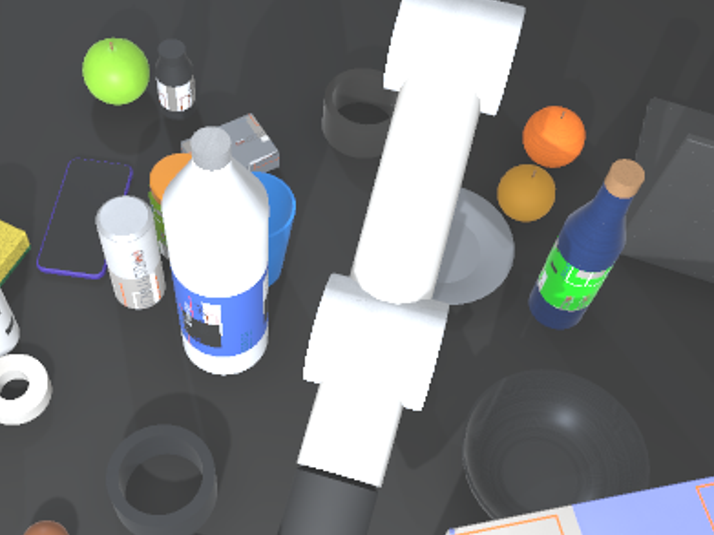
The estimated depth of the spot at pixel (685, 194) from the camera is 0.940 m.
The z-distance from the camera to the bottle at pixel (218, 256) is 0.766 m.
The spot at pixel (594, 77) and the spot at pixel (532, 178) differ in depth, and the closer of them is the spot at pixel (532, 178).
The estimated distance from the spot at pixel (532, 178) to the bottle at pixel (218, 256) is 0.422 m.
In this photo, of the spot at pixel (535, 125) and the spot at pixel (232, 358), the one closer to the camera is the spot at pixel (232, 358).
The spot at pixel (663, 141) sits 1.152 m from the camera.
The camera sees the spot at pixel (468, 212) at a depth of 1.074 m.
